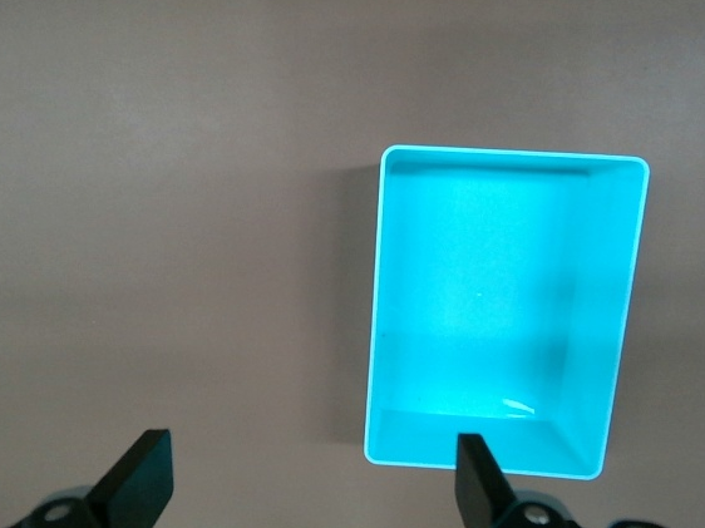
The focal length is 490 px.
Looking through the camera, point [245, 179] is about 551 mm away.
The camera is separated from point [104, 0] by 526 mm.
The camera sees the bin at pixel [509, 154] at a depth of 433 mm.
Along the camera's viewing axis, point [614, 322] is 476 mm out.
